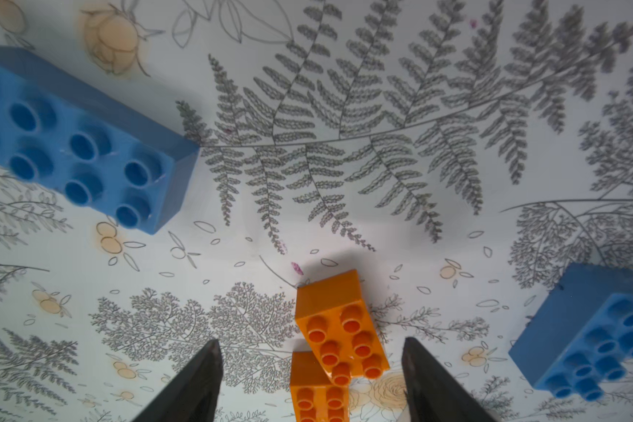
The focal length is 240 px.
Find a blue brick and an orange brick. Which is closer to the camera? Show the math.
Blue brick: pixel (37, 122), depth ≈ 6.9 cm
Orange brick: pixel (333, 318), depth ≈ 10.8 cm
Comparison: 6.9 < 10.8
Closer to the camera: blue brick
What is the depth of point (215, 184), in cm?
10.2
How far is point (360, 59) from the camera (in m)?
0.08
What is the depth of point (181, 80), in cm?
8.5
